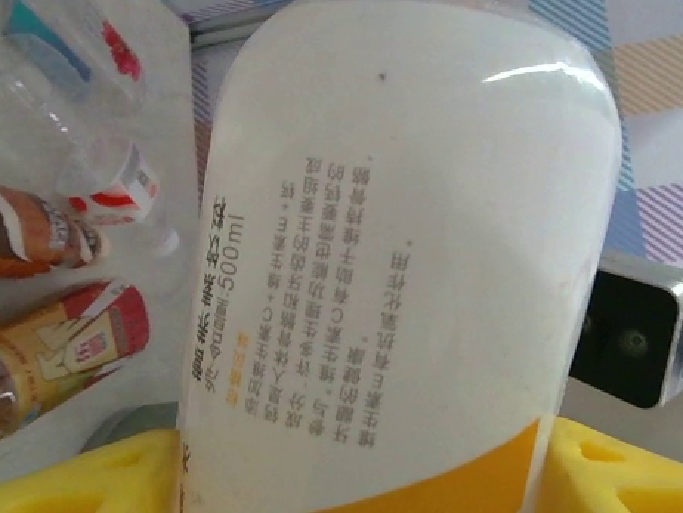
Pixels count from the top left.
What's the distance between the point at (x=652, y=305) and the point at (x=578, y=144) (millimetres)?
119 mm
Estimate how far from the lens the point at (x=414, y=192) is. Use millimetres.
71 mm
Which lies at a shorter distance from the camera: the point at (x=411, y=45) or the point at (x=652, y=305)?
the point at (x=411, y=45)
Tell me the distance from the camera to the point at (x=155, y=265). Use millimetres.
602 mm
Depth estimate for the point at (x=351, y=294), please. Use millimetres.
72 mm
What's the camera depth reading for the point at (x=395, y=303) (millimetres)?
71 mm
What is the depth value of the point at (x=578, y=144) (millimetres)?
75 mm
